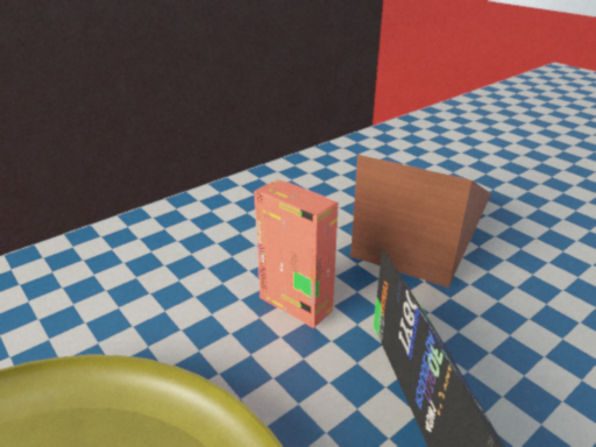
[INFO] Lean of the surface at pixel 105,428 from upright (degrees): 90
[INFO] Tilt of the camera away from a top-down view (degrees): 57
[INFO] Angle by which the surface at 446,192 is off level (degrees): 90
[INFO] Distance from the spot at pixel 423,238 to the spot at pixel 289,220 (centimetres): 9.3
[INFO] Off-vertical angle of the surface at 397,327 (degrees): 0
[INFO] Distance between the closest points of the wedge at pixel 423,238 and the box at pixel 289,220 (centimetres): 5.0
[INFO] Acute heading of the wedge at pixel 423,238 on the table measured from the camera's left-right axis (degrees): 61
